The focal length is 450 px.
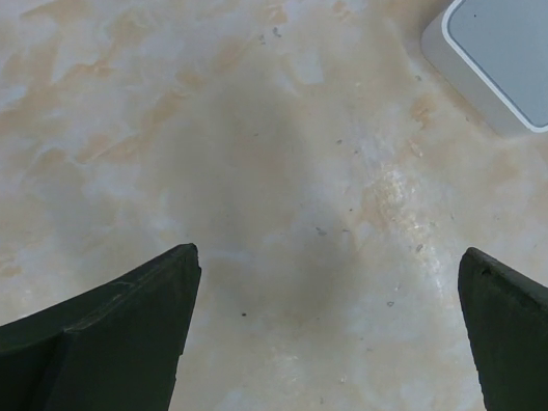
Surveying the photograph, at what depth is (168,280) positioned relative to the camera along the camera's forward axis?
0.127 m

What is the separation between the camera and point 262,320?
0.195 metres

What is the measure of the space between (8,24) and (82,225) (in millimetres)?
83

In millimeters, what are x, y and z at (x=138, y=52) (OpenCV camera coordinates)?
(-55, -63, 189)

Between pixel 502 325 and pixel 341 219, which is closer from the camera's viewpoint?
pixel 502 325

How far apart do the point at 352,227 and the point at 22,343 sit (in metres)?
0.143

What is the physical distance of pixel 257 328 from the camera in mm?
195

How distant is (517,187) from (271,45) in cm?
13.3

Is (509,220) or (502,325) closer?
(502,325)

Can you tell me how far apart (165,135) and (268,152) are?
43 millimetres

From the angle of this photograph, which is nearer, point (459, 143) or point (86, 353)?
point (86, 353)

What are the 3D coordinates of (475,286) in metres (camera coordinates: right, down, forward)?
(0.058, 0.024, 0.124)

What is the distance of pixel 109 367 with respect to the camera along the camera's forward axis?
96mm

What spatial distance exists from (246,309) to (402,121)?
108 mm

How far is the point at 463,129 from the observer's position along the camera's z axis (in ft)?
0.661

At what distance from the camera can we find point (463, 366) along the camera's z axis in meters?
0.203

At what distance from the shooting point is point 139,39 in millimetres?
189

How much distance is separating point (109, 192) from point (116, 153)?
1.6cm

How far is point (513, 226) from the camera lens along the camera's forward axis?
20.4cm

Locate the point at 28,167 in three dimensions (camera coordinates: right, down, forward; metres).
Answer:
(-0.096, -0.015, 0.187)

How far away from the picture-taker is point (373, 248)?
0.652 ft
